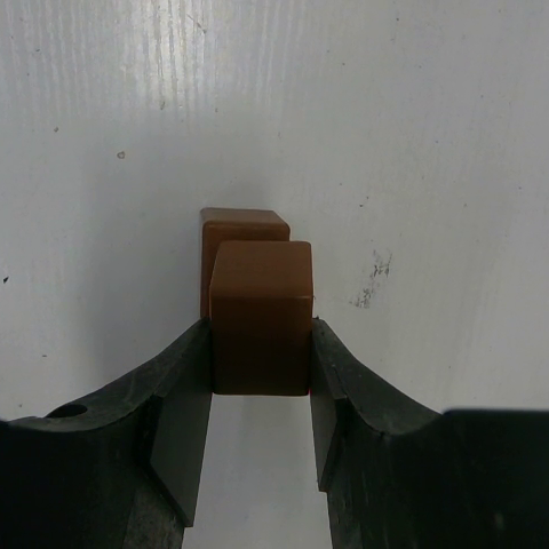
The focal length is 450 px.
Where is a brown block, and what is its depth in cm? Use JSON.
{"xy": [262, 279], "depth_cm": 13.0}
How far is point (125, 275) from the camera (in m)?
0.174
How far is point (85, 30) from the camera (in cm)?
14.7
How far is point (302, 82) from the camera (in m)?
0.166
